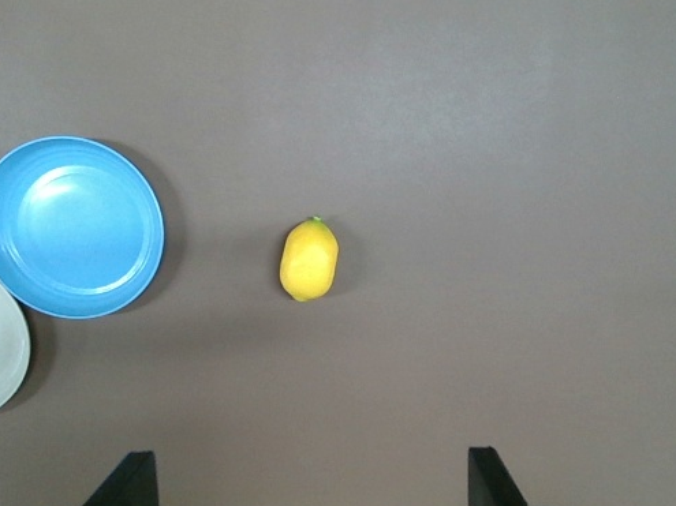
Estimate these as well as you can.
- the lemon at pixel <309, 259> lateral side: left
